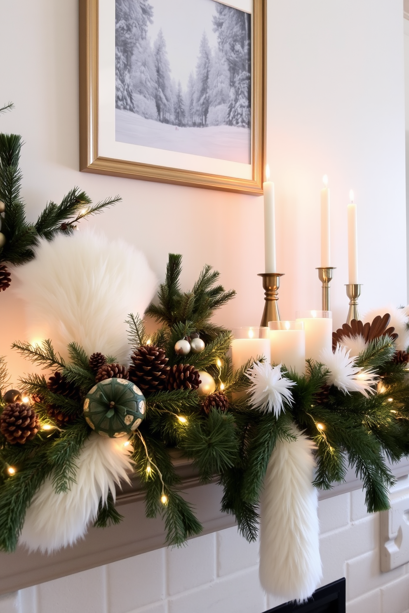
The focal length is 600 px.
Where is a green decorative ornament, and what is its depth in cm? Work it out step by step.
Position in the image: (114, 408)
Edge pixels: (84, 416), (144, 399)
Span in pixels = √((144 - 84)² + (416 - 399)²) = 62 px
Physical span ≈ 9.4 cm
Depth = focal length × physical span / span in pixels = 600 × 9.4 / 62 = 91.0 cm
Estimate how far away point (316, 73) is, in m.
1.461
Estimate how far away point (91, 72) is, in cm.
112.3
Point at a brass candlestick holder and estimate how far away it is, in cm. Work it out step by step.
Position in the image: (270, 296)
Edge pixels: (267, 326), (271, 272)
Span in pixels = √((271 - 267)² + (326 - 272)²) = 54 px
Physical span ≈ 11.4 cm
Depth = focal length × physical span / span in pixels = 600 × 11.4 / 54 = 126.7 cm
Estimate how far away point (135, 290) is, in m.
1.058
